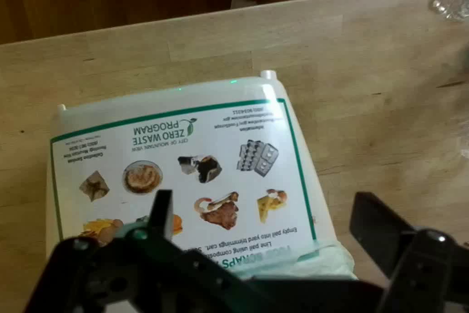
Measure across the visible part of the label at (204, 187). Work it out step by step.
Actual size ≈ 19.2 cm
Endpoints: (57, 215), (302, 170)
Apparent size = √((302 - 57)² + (215 - 170)²) = 249 px
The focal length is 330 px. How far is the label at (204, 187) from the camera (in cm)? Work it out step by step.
Distance from the camera = focal length × actual size / apparent size = 330 × 19.2 / 249 = 25.4 cm
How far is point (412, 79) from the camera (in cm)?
39.5
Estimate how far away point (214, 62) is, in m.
0.380
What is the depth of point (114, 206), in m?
0.245
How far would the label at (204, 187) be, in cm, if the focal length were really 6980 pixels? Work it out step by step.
Distance from the camera = focal length × actual size / apparent size = 6980 × 19.2 / 249 = 538.2 cm
